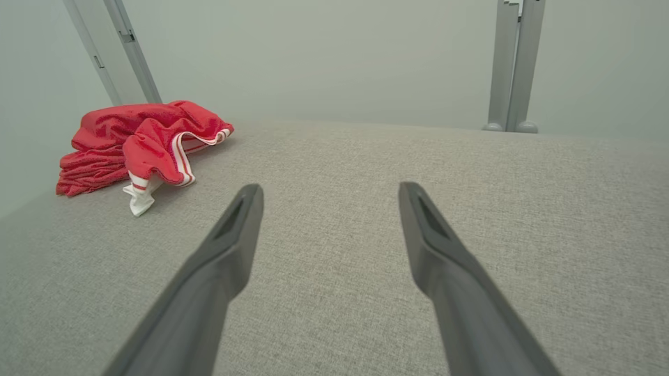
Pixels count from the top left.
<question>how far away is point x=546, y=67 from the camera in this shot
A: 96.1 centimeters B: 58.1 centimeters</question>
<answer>B</answer>
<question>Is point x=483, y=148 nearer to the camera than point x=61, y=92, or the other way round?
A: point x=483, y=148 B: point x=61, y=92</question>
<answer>A</answer>
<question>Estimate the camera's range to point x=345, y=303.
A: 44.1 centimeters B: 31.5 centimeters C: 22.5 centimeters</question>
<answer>C</answer>
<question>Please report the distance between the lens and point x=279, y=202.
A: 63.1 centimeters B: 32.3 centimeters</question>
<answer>B</answer>
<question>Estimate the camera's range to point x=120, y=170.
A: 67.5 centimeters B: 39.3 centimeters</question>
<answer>B</answer>
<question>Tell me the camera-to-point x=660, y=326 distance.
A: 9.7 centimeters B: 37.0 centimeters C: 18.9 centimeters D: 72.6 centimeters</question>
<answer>C</answer>
